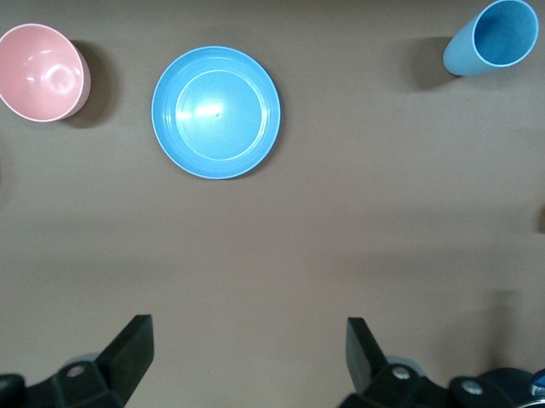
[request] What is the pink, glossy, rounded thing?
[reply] It is a bowl.
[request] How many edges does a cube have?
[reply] A cube has 12 edges.
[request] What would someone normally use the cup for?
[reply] Holding a drink
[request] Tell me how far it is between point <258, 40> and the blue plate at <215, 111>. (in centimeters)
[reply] 12.7cm.
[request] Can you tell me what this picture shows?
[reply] A pink bowl, a blue plate and a blue cup sit on a plain greyish surface, with black gripper parts along the bottom edge.
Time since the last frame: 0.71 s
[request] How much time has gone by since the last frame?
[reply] It has been 0.71 seconds since the last frame.
